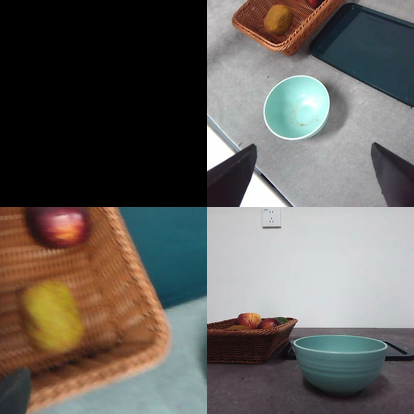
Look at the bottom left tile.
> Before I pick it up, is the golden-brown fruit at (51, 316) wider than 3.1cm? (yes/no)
yes
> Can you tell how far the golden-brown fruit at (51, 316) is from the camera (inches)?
Looks like 12.6in.
